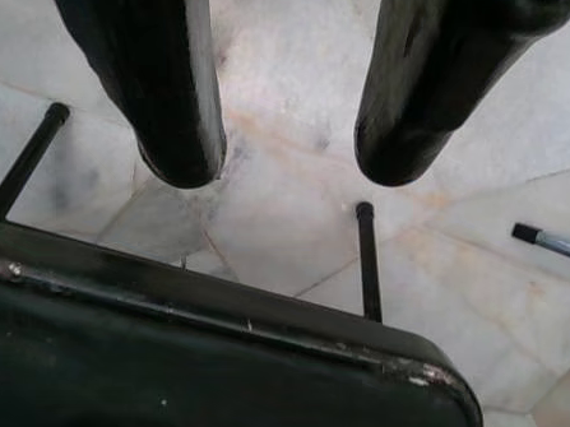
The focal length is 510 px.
> Need to know if the surface at column 440, row 119 is further from the camera than the surface at column 29, row 82.
no
> Need to know if the surface at column 142, row 124 is further from the camera than the surface at column 290, row 98.
no
> So is the surface at column 179, row 254 further from the camera than 130 cm, would you say?
no
> The surface at column 536, row 121 is how far from the camera? No need to be exact.
69 cm
